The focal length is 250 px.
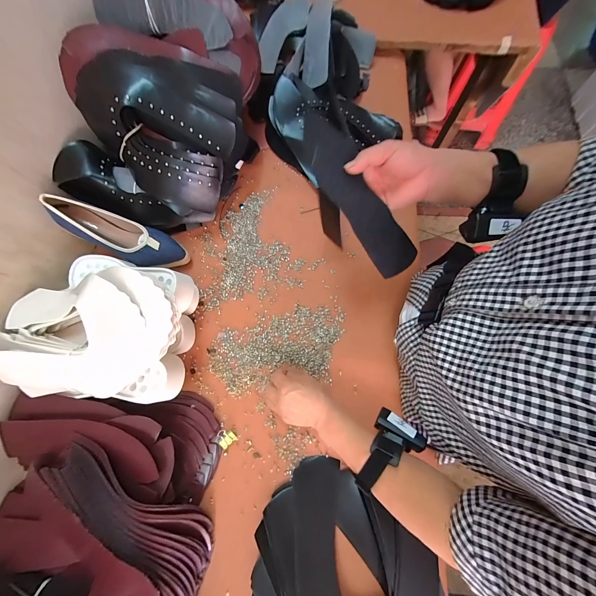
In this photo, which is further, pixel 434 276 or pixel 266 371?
pixel 266 371

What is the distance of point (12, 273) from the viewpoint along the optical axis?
40.8 centimetres

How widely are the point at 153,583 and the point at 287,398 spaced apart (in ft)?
0.932

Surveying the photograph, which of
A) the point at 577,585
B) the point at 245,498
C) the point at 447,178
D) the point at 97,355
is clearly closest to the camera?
the point at 577,585

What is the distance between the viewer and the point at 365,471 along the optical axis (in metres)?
0.323

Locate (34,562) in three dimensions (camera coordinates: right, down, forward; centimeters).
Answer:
(-36.9, 37.0, 35.4)

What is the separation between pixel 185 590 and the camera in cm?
34.9

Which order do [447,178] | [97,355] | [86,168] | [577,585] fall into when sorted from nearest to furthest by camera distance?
1. [577,585]
2. [447,178]
3. [97,355]
4. [86,168]

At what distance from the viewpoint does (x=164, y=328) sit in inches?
14.16

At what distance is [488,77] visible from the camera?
2.565 feet

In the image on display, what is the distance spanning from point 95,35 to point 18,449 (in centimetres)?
69.7

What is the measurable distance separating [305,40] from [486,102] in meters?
0.655

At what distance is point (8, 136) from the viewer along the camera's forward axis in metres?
0.401

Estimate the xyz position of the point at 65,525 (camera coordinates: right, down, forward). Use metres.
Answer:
(-0.344, 0.337, 0.373)

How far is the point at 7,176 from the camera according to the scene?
15.67 inches

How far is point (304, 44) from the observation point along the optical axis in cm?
61.7

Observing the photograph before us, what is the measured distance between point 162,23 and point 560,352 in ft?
2.411

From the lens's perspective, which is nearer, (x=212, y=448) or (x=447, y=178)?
(x=447, y=178)

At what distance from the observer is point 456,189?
30.7cm

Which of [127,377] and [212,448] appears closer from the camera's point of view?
[127,377]

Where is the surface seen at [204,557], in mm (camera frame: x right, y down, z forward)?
(-140, 387, 377)

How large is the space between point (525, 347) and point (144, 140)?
23.84 inches

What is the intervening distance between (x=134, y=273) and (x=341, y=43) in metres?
0.730
